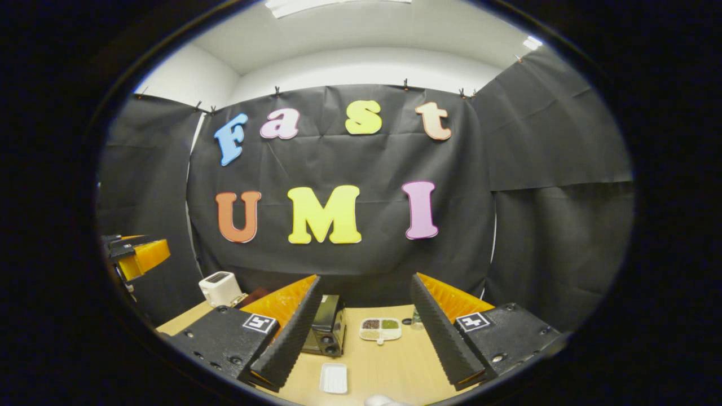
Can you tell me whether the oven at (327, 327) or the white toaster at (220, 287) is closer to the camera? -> oven
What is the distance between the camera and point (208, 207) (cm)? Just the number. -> 74.7
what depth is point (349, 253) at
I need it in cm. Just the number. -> 78.2
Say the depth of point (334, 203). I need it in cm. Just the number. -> 80.0
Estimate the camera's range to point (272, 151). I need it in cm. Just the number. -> 81.1
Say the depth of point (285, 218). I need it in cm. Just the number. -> 79.1
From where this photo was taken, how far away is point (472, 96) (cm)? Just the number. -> 78.5
